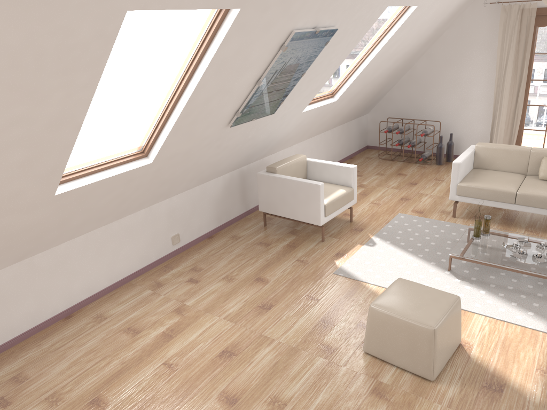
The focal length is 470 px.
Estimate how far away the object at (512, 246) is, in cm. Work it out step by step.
Edge pixels: (502, 246), (520, 246)
Actual span ≈ 15.4 cm
Apparent span = 520 - 502 = 18 px
Distance = focal length × actual span / apparent span = 470 × 15.4 / 18 = 402.1 cm
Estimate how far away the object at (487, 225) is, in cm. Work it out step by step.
Edge pixels: (487, 214), (485, 235)
Actual span ≈ 19.2 cm
Apparent span = √((487 - 485)² + (235 - 214)²) = 21 px
Distance = focal length × actual span / apparent span = 470 × 19.2 / 21 = 429.7 cm
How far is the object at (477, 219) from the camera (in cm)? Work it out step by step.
Edge pixels: (478, 205), (478, 238)
Actual span ≈ 30.1 cm
Apparent span = 238 - 205 = 33 px
Distance = focal length × actual span / apparent span = 470 × 30.1 / 33 = 428.7 cm
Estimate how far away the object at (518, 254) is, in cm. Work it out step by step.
Edge pixels: (511, 254), (527, 257)
Actual span ≈ 13.1 cm
Apparent span = √((527 - 511)² + (257 - 254)²) = 16 px
Distance = focal length × actual span / apparent span = 470 × 13.1 / 16 = 384.8 cm
